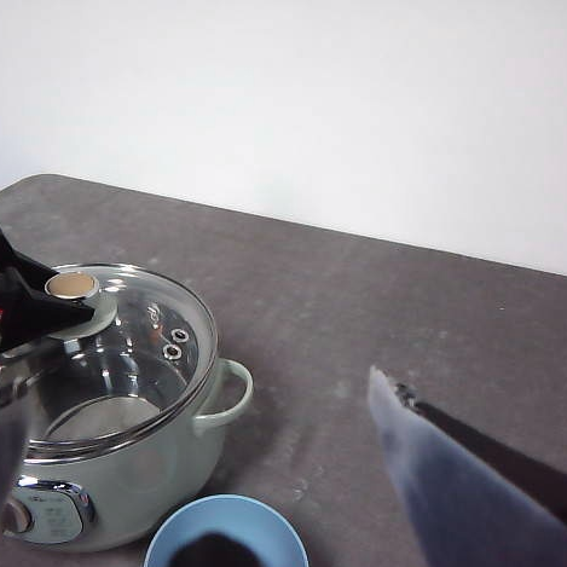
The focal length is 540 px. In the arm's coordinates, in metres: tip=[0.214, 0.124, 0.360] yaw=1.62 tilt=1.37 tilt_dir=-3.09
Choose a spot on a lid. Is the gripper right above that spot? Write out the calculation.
Lid: pixel (105, 380)
Where the gripper would land: below the picture
Gap right in the picture ≈ -0.102 m
Gap up in the picture ≈ 0.321 m
Picture right, in the arm's axes = (cos(yaw), sin(yaw)) = (cos(1.62), sin(1.62)) = (-0.049, 0.999)
Picture up, in the arm's axes = (-sin(yaw), cos(yaw)) = (-0.999, -0.049)
Move = gap right × picture right + gap up × picture up = -0.102 × (-0.049, 0.999) + 0.321 × (-0.999, -0.049) = (-0.316, -0.118) m
Target = tip + move = (0.214, 0.124) + (-0.316, -0.118) = (-0.102, 0.006) m
Length of the move = √((-0.316)² + (-0.118)²) = 0.337 m
Lined up (within 0.02 m)? 0.337 ≥ 0.02, so no
